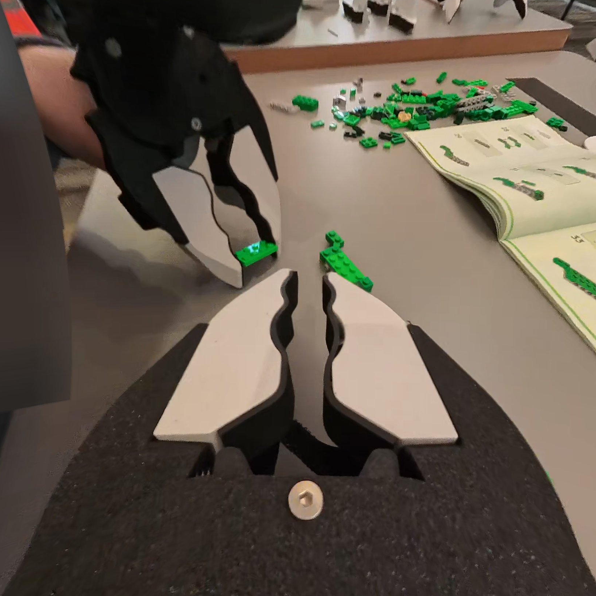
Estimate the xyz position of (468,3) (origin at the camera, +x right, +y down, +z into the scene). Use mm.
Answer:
(352, -604, 590)

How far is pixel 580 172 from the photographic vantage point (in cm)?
26.2

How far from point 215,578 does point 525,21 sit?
2.754ft

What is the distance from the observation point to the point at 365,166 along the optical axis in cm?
31.6

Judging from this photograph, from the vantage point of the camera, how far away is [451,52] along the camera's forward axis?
19.26 inches

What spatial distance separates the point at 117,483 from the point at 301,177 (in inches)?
11.80

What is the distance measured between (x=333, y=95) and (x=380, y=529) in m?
0.499

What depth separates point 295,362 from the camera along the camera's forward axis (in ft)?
0.627

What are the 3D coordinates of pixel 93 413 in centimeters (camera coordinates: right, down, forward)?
(-11.8, 6.8, 17.7)

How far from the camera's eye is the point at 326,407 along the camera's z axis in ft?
0.238

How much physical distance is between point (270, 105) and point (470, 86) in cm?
29.0

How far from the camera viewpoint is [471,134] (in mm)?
348

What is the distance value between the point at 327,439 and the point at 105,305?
0.182 metres

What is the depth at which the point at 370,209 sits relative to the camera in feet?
0.905

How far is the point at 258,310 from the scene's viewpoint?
10.1cm

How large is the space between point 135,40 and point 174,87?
2.2 centimetres

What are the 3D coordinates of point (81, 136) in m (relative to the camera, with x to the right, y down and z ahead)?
(-0.127, -0.095, 0.179)

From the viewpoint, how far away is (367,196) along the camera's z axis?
288mm
